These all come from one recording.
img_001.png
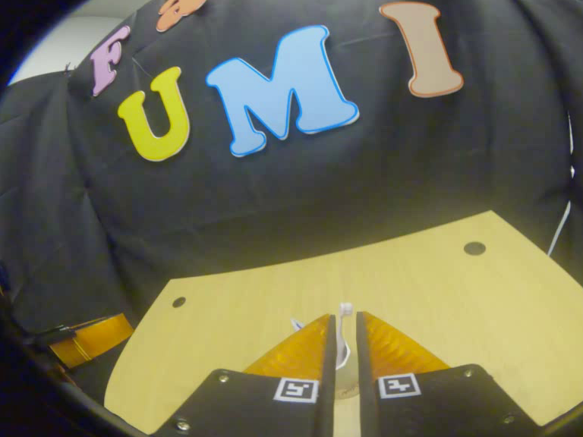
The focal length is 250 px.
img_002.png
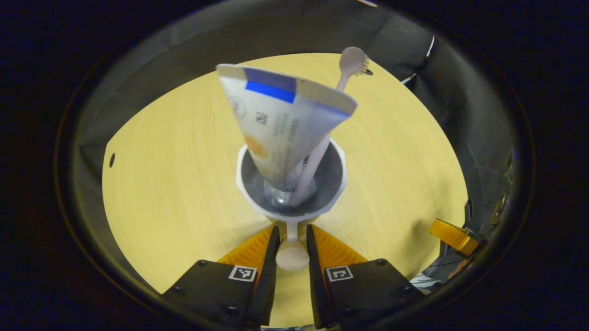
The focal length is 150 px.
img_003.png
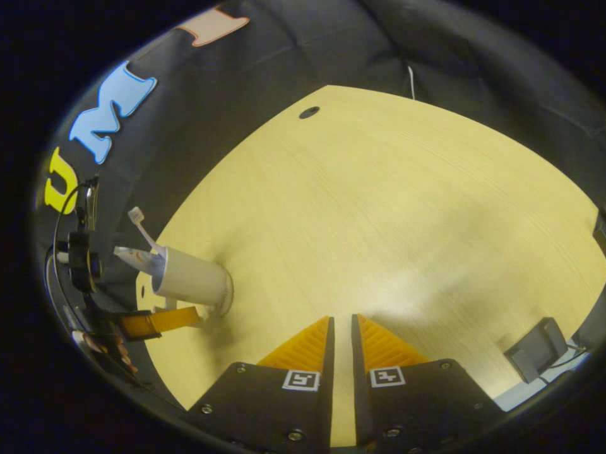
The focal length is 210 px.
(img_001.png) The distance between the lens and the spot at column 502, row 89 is 36.2 centimetres.
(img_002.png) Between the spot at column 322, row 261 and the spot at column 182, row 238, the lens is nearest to the spot at column 322, row 261.
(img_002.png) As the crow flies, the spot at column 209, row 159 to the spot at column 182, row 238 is 20.9 centimetres.
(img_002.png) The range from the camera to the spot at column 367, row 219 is 23.1 centimetres.
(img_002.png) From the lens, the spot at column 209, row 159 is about 26.1 centimetres away.
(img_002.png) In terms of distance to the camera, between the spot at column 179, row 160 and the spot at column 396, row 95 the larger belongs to the spot at column 396, row 95.
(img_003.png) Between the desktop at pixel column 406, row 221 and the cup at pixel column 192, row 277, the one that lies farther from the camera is the cup.
